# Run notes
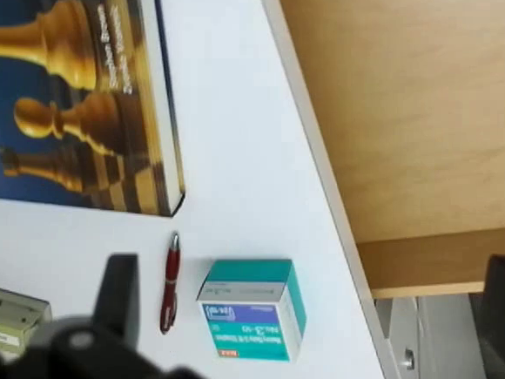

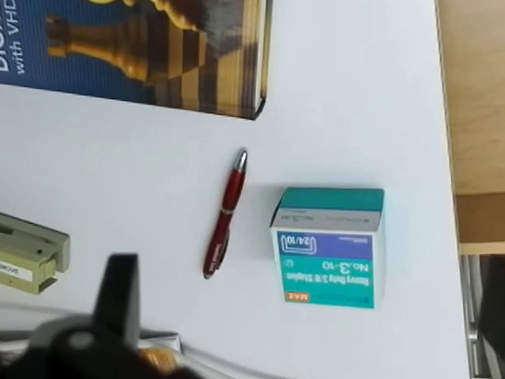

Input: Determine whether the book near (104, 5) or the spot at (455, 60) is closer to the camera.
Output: The book near (104, 5) is in front.
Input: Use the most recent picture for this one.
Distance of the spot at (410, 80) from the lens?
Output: The camera is 44.5 centimeters from the spot at (410, 80).
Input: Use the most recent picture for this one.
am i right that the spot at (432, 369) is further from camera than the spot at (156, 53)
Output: yep
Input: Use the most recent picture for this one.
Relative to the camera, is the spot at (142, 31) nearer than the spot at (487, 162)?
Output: yep
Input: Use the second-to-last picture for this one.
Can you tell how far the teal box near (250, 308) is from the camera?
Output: It's roughly 53.7 centimeters from the lens.
